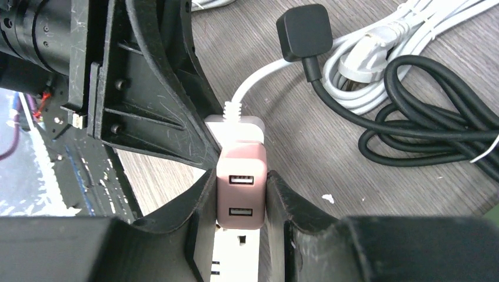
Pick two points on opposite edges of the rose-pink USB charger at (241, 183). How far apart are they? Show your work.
Real span: about 4.7 cm
Opposite edges: (241, 141), (241, 228)
Span in pixels = 228 - 141 = 87 px
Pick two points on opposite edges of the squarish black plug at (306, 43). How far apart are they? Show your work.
Real span: about 3.8 cm
Opposite edges: (281, 49), (333, 38)
Span in pixels = sqrt((333 - 281)^2 + (49 - 38)^2) = 53 px
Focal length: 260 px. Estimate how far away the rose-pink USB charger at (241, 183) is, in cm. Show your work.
Distance from the camera = focal length * real span / span in pixels = 260 * 4.7 / 87 = 14.0 cm
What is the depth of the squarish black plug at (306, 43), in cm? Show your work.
Distance from the camera = focal length * real span / span in pixels = 260 * 3.8 / 53 = 18.6 cm
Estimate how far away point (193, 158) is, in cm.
16.9
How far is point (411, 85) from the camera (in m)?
0.20
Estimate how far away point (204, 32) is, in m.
0.29
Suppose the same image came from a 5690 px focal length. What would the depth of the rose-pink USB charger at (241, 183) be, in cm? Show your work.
Distance from the camera = focal length * real span / span in pixels = 5690 * 4.7 / 87 = 307.4 cm
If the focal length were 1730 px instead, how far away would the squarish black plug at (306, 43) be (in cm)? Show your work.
Distance from the camera = focal length * real span / span in pixels = 1730 * 3.8 / 53 = 124.0 cm
